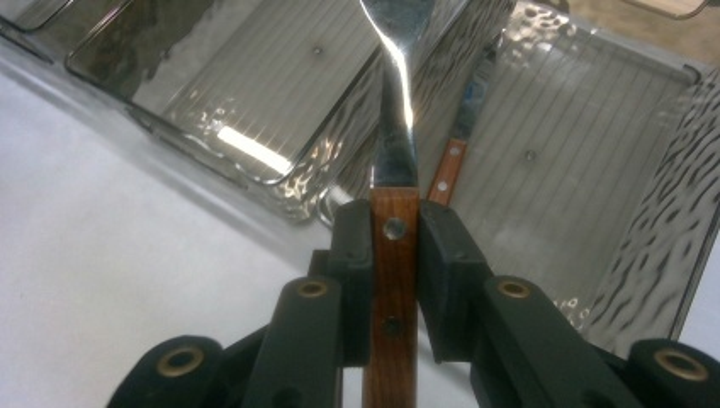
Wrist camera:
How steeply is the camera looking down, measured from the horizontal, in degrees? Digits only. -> 70
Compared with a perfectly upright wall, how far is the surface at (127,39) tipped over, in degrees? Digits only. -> 0
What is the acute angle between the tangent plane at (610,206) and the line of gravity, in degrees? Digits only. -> 90
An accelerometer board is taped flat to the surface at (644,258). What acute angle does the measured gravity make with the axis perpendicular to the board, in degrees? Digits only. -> 89
